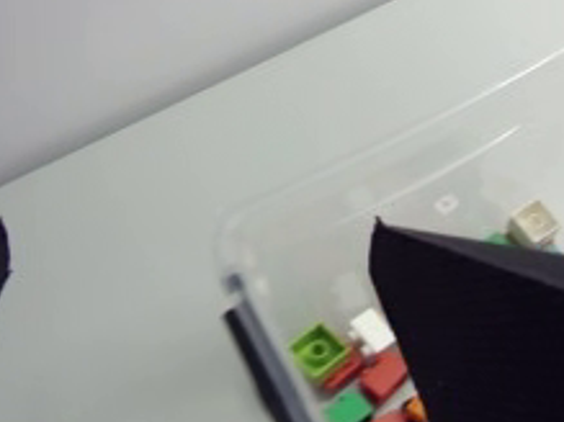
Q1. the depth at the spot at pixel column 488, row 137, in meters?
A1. About 0.357 meters.

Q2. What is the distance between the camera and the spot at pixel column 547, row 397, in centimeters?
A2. About 6.4 centimeters from the camera.

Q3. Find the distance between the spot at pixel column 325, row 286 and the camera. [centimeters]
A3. It's 37.7 centimeters away.

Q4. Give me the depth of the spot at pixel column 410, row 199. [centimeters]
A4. It's about 35.8 centimeters away.

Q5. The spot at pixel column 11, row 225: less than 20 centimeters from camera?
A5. No

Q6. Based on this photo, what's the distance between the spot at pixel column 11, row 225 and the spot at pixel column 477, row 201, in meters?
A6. roughly 0.419 meters

